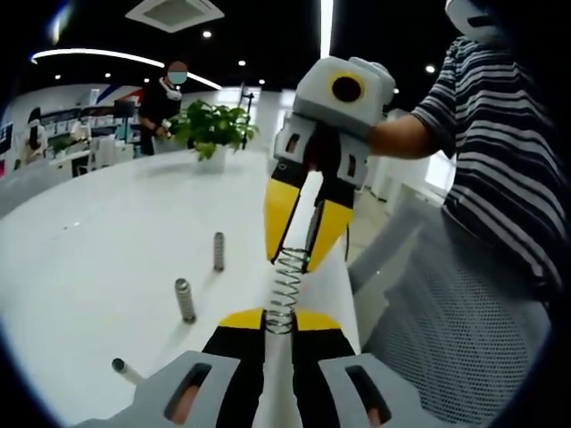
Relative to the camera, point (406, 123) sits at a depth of 27.0 centimeters.
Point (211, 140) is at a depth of 69.8 centimeters.
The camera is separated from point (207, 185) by 58.9 centimeters.
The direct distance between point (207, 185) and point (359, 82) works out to 57.3 centimeters.
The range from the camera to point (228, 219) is 39.2 centimeters.
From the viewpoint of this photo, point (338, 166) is 13.6 centimeters away.
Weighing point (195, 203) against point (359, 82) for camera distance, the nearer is point (359, 82).
